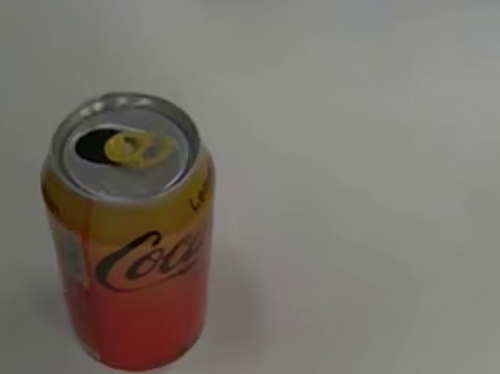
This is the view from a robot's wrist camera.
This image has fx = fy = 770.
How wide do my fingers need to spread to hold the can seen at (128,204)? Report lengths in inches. roughly 2.3 in
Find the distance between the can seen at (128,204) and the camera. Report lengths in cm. roughly 26.1 cm
